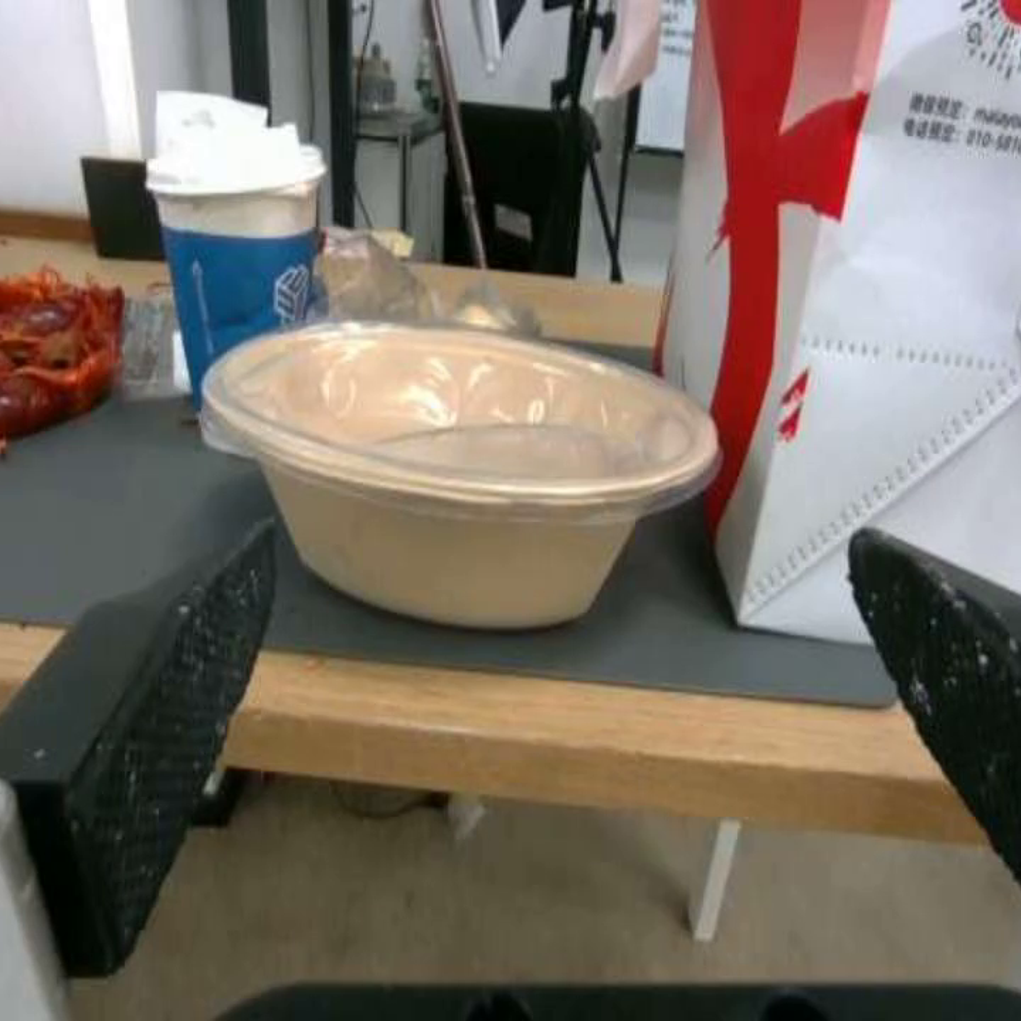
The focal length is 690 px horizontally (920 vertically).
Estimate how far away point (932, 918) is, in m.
1.217
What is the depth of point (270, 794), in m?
1.290
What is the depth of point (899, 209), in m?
0.243
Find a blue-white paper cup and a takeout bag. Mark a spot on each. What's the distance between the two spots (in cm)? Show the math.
Blue-white paper cup: pixel (241, 243), depth ≈ 35.7 cm
Takeout bag: pixel (922, 314), depth ≈ 25.4 cm
Gap in the image plane ≈ 29.6 cm
Depth gap = 35.7 - 25.4 = 10.3 cm
Straight-line distance = sqrt(gap in the image plane^2 + depth gap^2) = sqrt(29.6^2 + 10.3^2) = 31.3 cm
